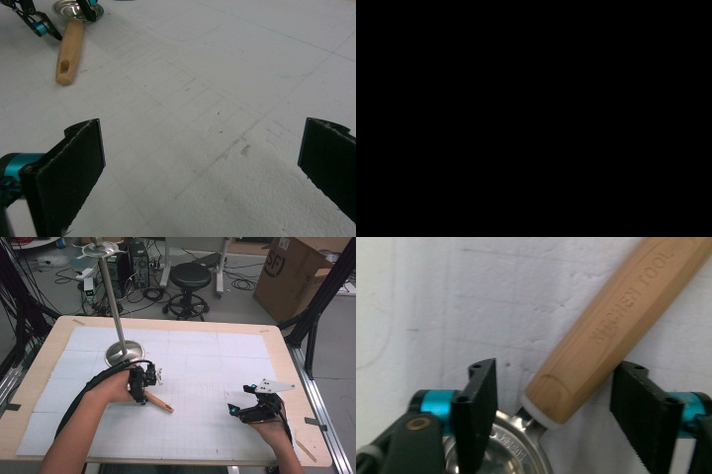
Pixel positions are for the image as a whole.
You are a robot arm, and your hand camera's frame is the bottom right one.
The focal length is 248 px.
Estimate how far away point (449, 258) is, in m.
0.107
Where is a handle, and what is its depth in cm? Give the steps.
Pixel: (625, 315)
Edges: (597, 295), (643, 334)
Apparent span = √((643 − 597)² + (334 − 295)²) = 60 px
Real span ≈ 2.3 cm
Distance from the camera = focal length × real span / apparent span = 248 × 2.3 / 60 = 9.5 cm
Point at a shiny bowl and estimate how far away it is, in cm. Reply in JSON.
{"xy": [518, 469], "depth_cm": 9.9}
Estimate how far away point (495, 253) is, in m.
0.105
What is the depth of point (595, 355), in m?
0.091
